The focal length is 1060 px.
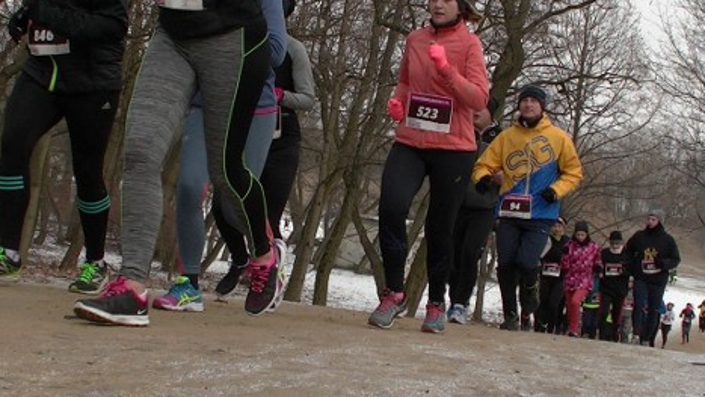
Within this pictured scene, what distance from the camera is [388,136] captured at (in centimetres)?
2500

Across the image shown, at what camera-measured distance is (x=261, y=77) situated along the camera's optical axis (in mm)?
4588

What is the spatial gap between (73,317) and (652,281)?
1109cm

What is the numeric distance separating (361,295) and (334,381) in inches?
1431

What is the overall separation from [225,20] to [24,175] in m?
1.98

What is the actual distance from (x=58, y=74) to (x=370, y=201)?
29.8 metres

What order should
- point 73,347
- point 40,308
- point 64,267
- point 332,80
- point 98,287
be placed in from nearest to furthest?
point 73,347, point 40,308, point 98,287, point 64,267, point 332,80

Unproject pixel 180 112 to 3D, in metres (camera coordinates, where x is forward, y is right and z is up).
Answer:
(4.45, -0.72, 0.36)

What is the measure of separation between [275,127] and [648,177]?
29.1m

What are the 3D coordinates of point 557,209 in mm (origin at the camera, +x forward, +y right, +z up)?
(8548, 1650, -84)

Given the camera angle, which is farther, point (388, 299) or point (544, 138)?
point (544, 138)

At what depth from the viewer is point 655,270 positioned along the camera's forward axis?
1414cm

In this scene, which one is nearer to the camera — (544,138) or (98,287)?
(98,287)

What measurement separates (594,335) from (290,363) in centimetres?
1406

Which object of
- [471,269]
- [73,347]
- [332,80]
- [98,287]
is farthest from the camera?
[332,80]

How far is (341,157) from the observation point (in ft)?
66.7

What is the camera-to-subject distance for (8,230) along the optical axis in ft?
19.2

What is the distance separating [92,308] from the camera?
4.14m

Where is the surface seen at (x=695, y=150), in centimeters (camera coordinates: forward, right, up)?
(2523, 814, 115)

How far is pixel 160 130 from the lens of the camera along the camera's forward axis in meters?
4.39

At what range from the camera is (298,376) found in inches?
131

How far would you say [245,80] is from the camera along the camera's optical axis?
4510mm

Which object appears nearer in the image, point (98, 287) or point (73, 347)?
point (73, 347)
